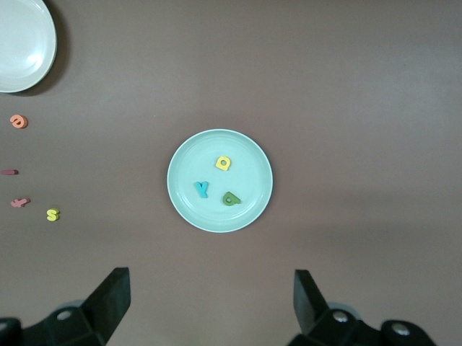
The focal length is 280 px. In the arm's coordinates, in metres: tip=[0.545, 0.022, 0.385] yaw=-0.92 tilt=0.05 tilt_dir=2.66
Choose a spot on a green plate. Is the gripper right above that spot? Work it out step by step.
Green plate: pixel (180, 155)
Where the gripper would land: (233, 178)
Error right in the image ≈ -0.098 m
Error up in the image ≈ 0.047 m
Image right, in the arm's axes = (cos(yaw), sin(yaw)) = (cos(-0.92), sin(-0.92)) = (0.606, -0.796)
Image up, in the arm's axes = (-sin(yaw), cos(yaw)) = (0.796, 0.606)
Move = error right · image right + error up · image up = -0.098 · (0.606, -0.796) + 0.047 · (0.796, 0.606) = (-0.022, 0.106) m
Target = tip + move = (0.545, 0.022) + (-0.022, 0.106) = (0.523, 0.128) m
Length of the move = √((-0.022)² + 0.106²) = 0.108 m
Lined up (within 0.02 m)? 0.108 ≥ 0.02, so no
